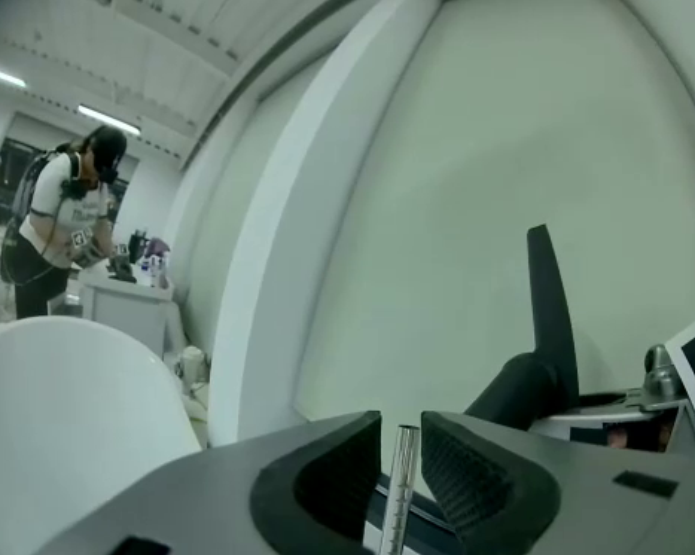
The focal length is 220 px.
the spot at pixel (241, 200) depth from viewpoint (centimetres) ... 124.9
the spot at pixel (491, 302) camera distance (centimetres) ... 32.2
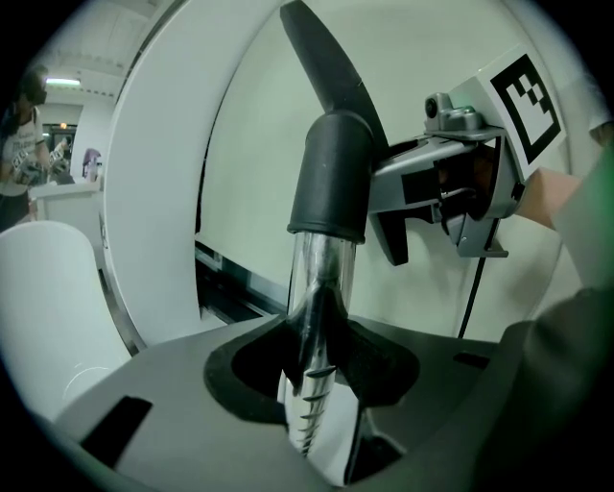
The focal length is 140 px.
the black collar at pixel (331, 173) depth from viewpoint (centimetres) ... 6.3
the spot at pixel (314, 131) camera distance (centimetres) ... 6.9
